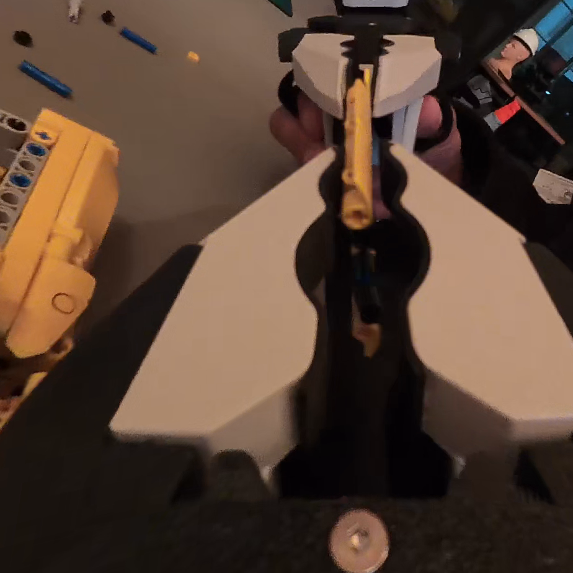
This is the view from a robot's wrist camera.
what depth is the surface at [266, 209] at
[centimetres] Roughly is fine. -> 10 centimetres from the camera.
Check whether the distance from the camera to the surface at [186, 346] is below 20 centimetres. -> yes
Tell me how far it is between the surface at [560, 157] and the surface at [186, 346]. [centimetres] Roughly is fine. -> The distance is about 390 centimetres.
